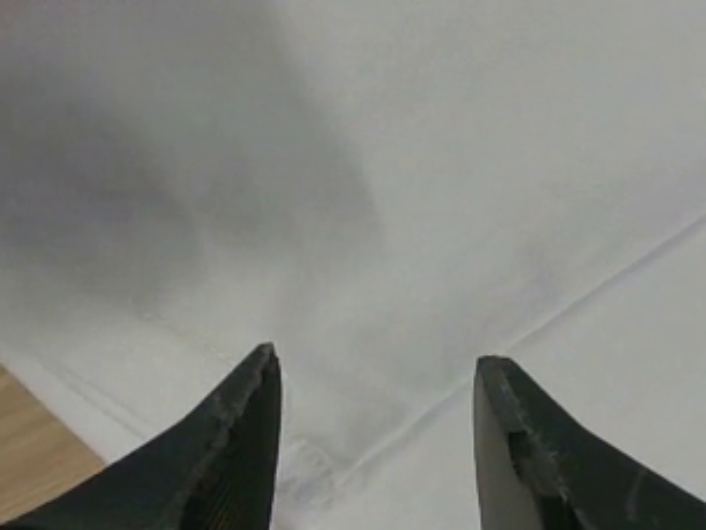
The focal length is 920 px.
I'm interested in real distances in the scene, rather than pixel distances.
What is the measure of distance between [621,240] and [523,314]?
28 millimetres

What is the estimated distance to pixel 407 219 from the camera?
0.592 feet

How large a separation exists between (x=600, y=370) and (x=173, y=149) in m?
0.137

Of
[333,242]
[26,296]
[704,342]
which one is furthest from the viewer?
[704,342]

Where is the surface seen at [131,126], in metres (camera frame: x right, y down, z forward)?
(-0.035, -0.022, 0.146)

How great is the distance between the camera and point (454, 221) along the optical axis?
18.5 centimetres

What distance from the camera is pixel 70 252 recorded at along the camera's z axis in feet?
0.506

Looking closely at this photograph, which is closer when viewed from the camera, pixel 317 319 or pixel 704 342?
pixel 317 319

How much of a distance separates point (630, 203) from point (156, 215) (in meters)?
0.106

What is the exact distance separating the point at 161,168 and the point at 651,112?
0.102m

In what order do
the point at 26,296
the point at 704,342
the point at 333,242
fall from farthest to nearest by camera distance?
the point at 704,342
the point at 333,242
the point at 26,296

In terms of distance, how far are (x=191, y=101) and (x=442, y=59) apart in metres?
0.045

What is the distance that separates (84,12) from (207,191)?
3.8cm

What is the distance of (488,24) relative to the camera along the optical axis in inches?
6.28

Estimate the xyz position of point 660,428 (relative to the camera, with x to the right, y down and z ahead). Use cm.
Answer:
(9.3, 4.9, 27.0)

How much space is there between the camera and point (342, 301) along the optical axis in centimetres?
18.7

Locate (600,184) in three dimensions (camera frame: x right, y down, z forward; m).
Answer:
(0.054, -0.017, 0.195)

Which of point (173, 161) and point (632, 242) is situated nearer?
point (173, 161)

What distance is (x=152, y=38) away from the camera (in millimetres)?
138

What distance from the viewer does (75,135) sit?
0.143 m

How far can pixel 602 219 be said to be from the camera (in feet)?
0.664

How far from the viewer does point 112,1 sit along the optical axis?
13.2 centimetres
